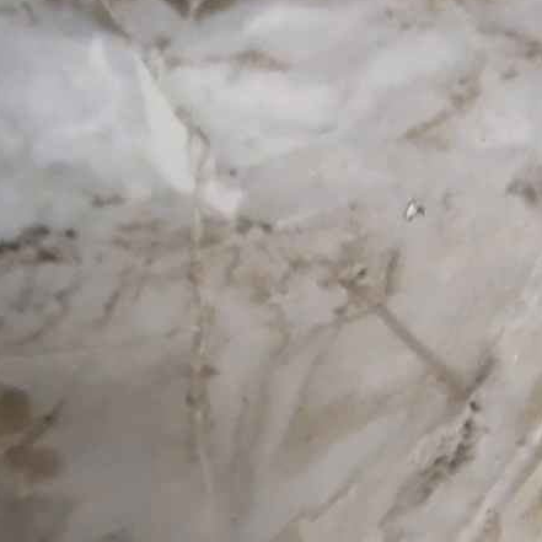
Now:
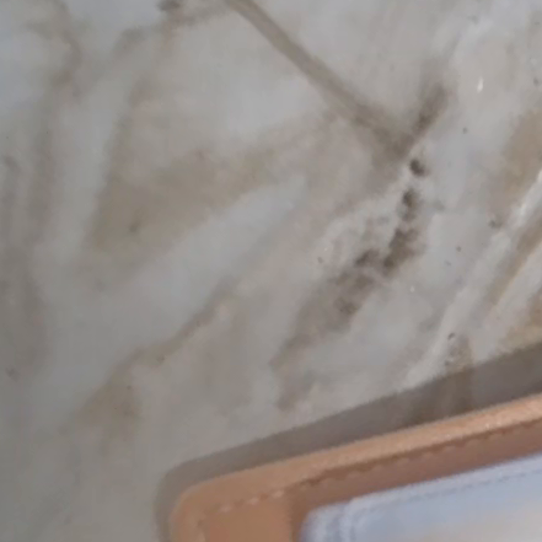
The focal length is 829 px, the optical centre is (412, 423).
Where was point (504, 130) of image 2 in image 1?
[529, 385]
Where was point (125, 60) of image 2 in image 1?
[312, 343]
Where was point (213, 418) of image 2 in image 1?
out of view
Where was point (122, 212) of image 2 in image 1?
[302, 429]
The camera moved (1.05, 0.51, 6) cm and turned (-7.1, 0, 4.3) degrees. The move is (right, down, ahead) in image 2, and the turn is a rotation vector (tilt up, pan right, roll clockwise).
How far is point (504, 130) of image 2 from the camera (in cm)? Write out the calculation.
Same point in image 1: (529, 385)
Lens distortion: small, but non-square pixels can throw off triangulation
Depth by eye ≈ 10.5 cm
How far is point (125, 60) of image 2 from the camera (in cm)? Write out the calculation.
Same point in image 1: (312, 343)
Lens distortion: small, but non-square pixels can throw off triangulation
Depth by eye ≈ 8.7 cm
